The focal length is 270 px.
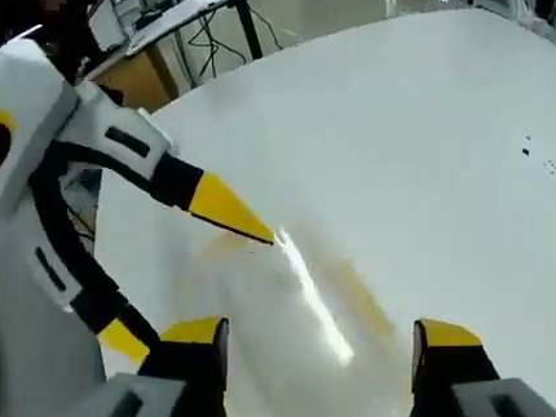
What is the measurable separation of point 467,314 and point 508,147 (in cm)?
22.8

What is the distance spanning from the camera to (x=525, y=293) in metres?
0.16

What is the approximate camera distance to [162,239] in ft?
1.04

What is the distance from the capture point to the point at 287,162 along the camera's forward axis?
330mm

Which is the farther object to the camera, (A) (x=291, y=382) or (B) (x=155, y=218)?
(B) (x=155, y=218)

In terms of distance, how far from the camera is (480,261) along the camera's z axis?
19.8 cm

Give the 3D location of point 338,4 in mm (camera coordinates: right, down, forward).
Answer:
(702, -2705, 2805)

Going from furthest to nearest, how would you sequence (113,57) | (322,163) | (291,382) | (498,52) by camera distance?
(113,57) → (498,52) → (322,163) → (291,382)

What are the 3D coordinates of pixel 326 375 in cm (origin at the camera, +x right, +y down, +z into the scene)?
(3.4, 13.7, 19.1)

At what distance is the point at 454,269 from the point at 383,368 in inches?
4.28

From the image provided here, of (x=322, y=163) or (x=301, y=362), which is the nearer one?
(x=301, y=362)

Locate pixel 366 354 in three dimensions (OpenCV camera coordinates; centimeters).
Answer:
(6.7, 12.1, 19.1)

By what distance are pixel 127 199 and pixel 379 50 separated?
1.736 feet

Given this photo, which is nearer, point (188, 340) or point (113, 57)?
point (188, 340)

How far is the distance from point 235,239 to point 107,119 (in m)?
0.20

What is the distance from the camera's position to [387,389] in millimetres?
169

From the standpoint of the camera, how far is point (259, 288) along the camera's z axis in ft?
0.82

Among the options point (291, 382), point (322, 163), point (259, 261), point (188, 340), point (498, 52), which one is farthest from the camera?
point (498, 52)

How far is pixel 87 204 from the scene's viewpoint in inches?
31.37

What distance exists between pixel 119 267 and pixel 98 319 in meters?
0.23

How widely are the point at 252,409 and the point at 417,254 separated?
0.20 metres

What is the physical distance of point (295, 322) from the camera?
224 mm

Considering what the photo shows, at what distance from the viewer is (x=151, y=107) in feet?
5.36
